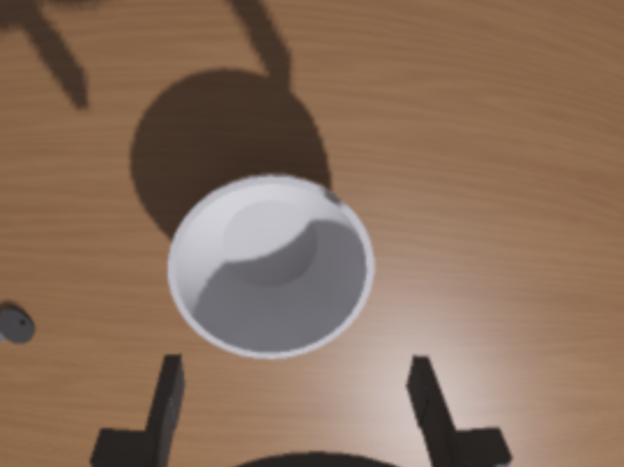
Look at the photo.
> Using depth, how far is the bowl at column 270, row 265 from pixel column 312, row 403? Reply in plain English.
Estimated: 9.7 centimetres.
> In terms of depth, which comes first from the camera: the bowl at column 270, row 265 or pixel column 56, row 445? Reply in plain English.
The nearer one is the bowl at column 270, row 265.
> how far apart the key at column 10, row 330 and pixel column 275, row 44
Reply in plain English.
Close to 20.3 centimetres.
